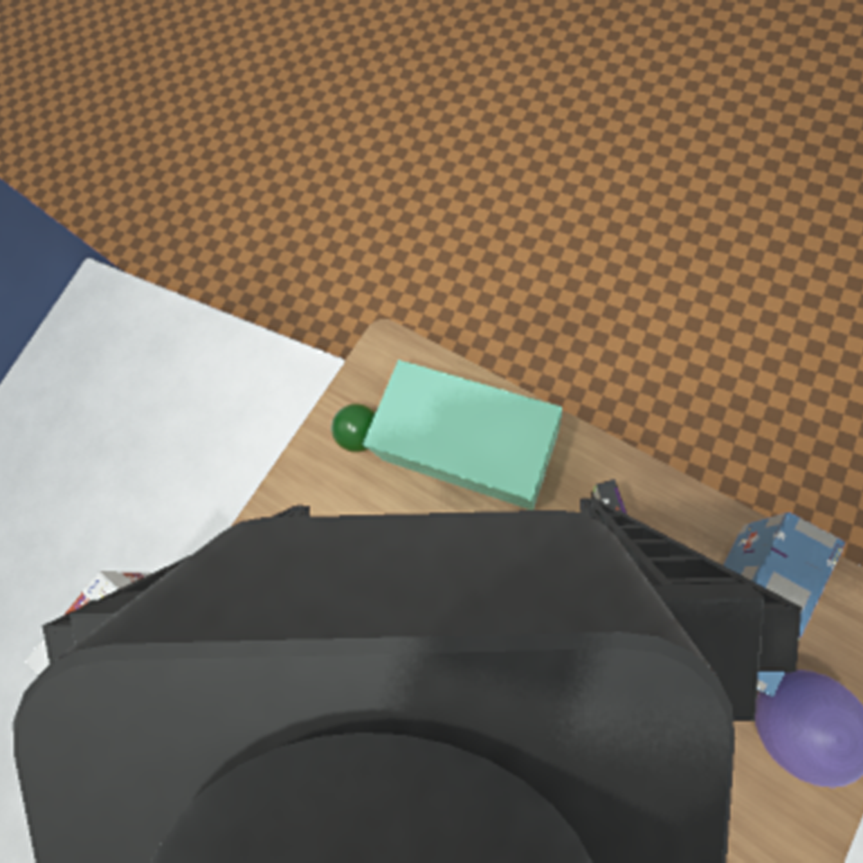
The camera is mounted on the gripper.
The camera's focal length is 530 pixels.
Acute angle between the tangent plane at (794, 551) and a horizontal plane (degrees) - 0 deg
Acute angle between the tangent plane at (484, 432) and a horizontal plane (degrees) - 0 deg
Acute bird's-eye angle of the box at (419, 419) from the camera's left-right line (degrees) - 21 deg
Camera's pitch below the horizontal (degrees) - 70 deg
